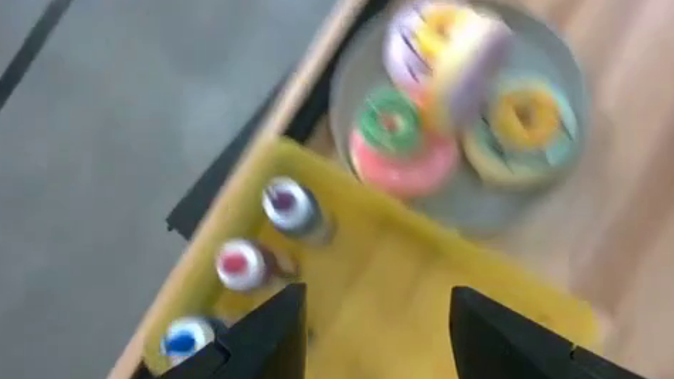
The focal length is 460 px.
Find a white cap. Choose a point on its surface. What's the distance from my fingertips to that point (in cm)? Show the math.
Where the fingertips would meet: pixel (388, 310), depth ~ 11.0 cm
White cap: pixel (246, 280), depth ~ 28.2 cm
Ahead = object depth - fingertip depth = 28.2 - 11.0 = 17.2 cm
Right of the fingertips ~ -7.1 cm
Down from the fingertips ~ 1.2 cm
Straight-line distance = sqrt(ahead**2 + right**2 + down**2) = sqrt(17.2**2 + (-7.1)**2 + 1.2**2) = 18.6 cm
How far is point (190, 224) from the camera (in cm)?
77.0
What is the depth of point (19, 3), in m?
1.481
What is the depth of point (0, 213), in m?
1.384
